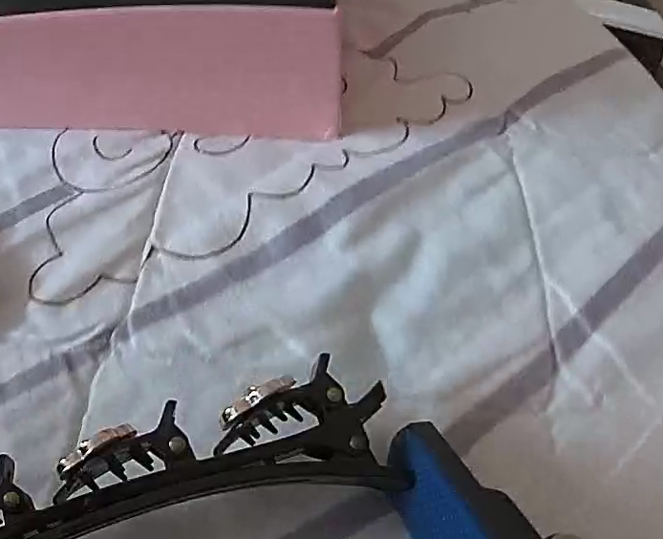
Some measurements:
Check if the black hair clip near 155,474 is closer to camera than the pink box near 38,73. Yep
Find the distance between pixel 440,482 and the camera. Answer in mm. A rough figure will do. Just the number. 96
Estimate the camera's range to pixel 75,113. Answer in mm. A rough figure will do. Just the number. 177
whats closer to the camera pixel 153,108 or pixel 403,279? pixel 403,279
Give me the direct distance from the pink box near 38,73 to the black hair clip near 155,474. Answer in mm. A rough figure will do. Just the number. 136
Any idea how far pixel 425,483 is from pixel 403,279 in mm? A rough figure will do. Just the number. 59
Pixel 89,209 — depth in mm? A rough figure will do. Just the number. 159
